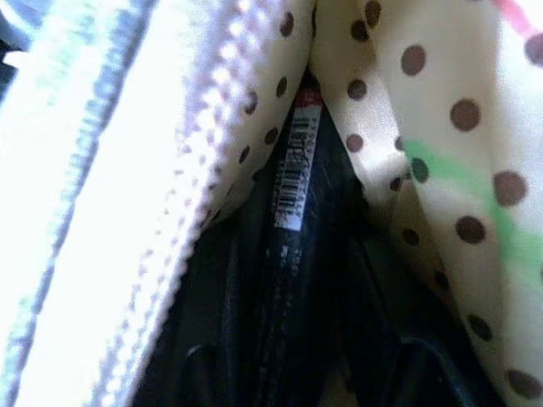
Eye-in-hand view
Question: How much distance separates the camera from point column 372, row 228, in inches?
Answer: 3.2 inches.

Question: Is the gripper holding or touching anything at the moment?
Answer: Not clear from this view

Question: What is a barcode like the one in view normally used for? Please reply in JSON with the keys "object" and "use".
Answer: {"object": "barcode", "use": "scanning to identify a product"}

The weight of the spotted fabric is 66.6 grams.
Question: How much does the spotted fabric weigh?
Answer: 66.6 grams

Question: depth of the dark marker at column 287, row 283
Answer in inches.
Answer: 3.0 inches.

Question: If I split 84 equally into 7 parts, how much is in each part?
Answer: Each part is 12.

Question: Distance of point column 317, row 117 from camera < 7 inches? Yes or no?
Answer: Yes.

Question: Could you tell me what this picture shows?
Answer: It is a close, slightly blurry look into a cream fabric pouch with brown polka dots, with a slim black object bearing a barcode label inside.

